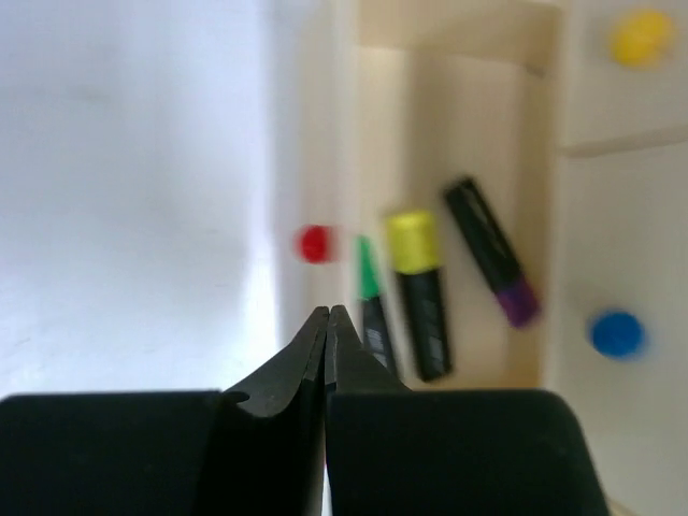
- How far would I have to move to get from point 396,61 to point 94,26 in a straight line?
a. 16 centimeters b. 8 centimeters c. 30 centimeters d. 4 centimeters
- a.
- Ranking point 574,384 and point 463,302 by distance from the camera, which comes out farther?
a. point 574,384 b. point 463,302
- b.
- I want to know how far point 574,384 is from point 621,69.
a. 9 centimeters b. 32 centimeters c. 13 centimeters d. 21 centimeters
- c.
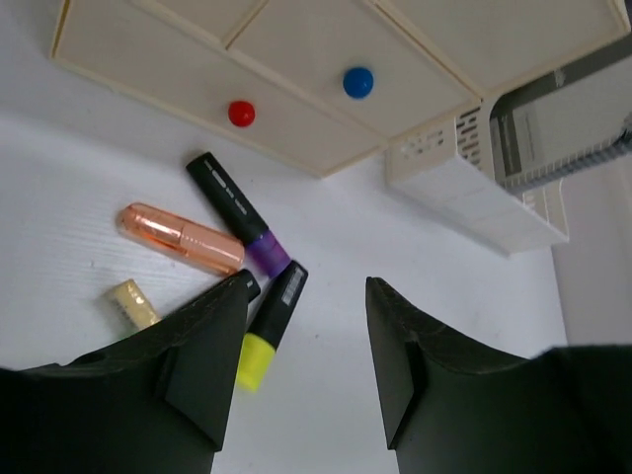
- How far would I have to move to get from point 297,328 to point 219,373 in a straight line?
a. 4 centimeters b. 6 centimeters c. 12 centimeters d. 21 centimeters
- d.
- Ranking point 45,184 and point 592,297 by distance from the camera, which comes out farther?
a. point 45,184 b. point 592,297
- b.
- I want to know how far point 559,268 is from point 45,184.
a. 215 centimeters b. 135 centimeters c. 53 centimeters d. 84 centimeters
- d.
